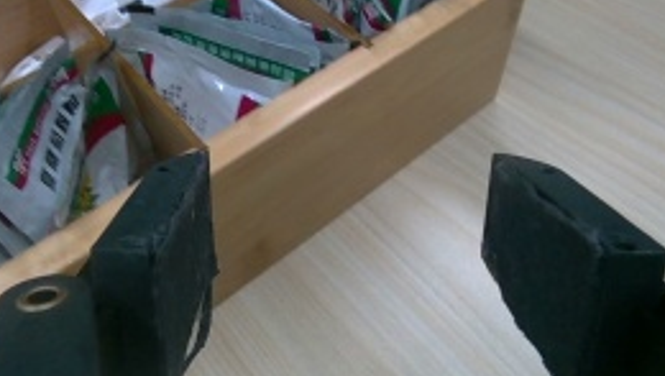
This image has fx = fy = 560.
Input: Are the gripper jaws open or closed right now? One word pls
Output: Open
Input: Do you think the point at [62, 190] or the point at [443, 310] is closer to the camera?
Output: the point at [62, 190]
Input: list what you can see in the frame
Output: A wooden box with dividers, several silver packets with green and red printing, a light wood-grain surface and two dark gripper jaws.
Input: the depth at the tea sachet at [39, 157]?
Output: approximately 17.4 cm
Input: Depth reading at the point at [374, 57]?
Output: approximately 19.1 cm
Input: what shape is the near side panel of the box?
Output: It's a long, flat rectangular panel.
